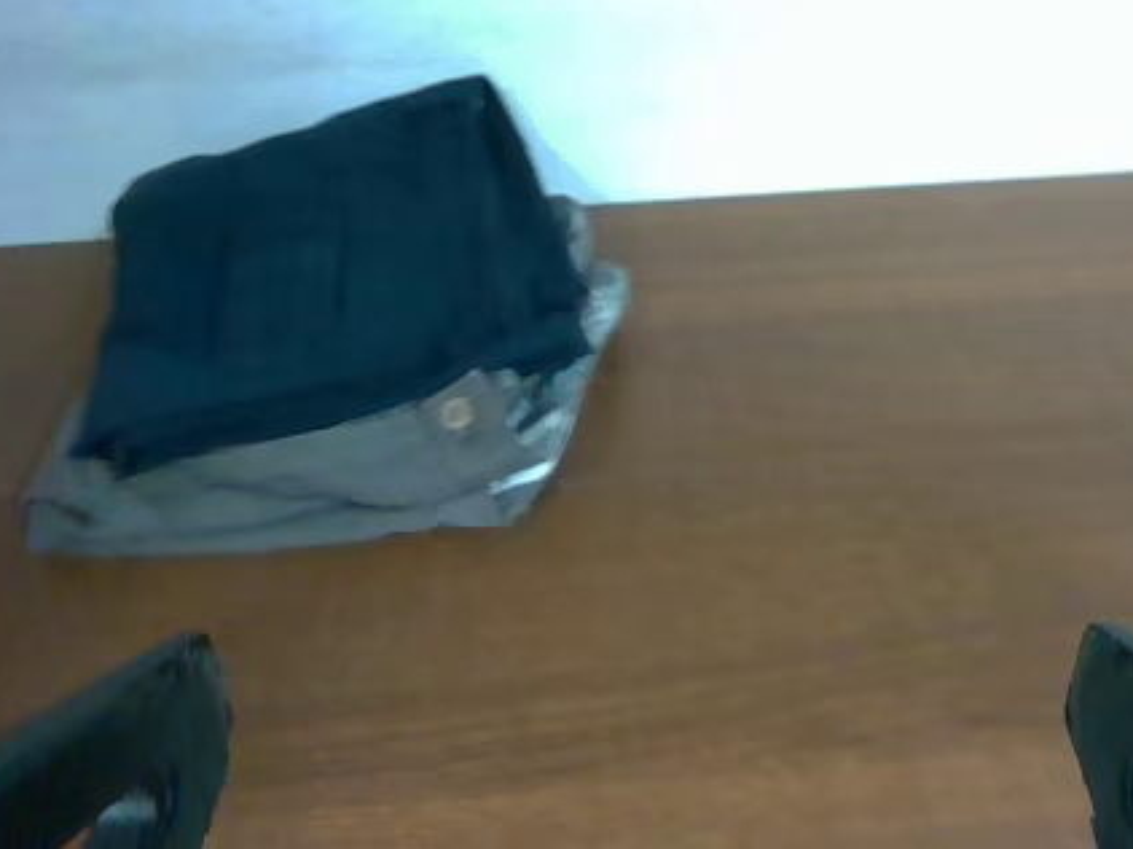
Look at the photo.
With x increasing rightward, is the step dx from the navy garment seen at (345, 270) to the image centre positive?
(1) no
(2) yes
2
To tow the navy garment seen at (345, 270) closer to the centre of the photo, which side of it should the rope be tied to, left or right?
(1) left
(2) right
2
